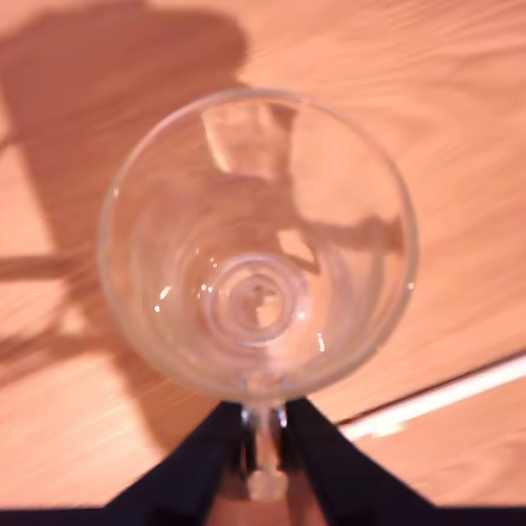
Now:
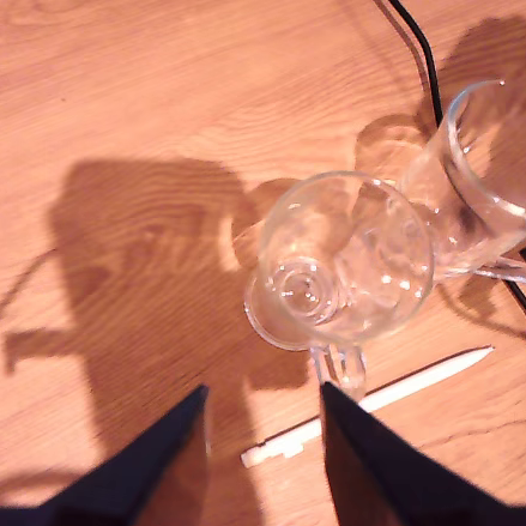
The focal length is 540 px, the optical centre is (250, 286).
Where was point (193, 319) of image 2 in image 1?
hidden
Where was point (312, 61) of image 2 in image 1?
out of view
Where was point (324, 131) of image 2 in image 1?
[460, 46]
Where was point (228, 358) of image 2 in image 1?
hidden
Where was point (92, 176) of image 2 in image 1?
[173, 91]
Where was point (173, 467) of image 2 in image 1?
on the gripper
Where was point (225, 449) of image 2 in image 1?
hidden
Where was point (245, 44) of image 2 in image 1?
out of view
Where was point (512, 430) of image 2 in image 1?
out of view
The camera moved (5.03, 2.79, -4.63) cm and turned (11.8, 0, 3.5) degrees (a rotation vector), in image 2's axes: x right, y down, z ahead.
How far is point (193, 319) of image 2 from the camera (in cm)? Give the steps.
Same point in image 1: hidden, so can't triangulate
Depth by eye: about 29.5 cm
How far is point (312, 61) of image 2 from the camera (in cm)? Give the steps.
Same point in image 1: out of view, so can't triangulate
Depth by eye: about 32.9 cm
